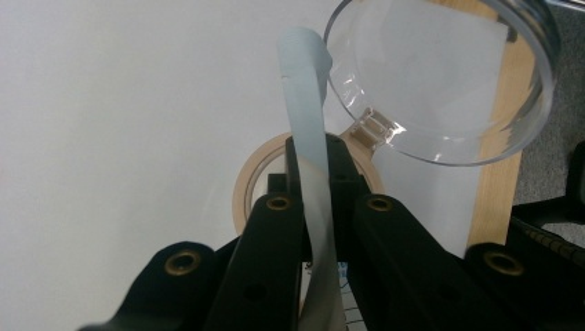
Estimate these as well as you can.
The range from the camera to pixel (258, 58) is 26.5 centimeters.
The estimated depth of pixel (422, 131) from the camera is 13.7 centimeters.
Out of pixel (341, 62) and pixel (91, 280), the one further from the camera is pixel (91, 280).
